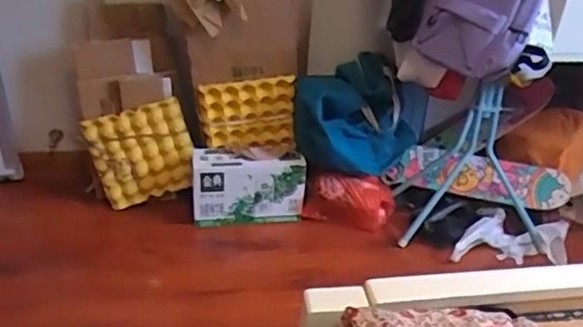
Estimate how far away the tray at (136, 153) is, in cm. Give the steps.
Endpoints: (94, 167), (190, 135)
Physical span ≈ 30.0 cm
Apparent span = √((190 − 94)² + (167 − 135)²) = 101 px
Focal length ≈ 600 px
Distance = focal length × physical span ÷ apparent span = 600 × 30.0 ÷ 101 = 178.2 cm
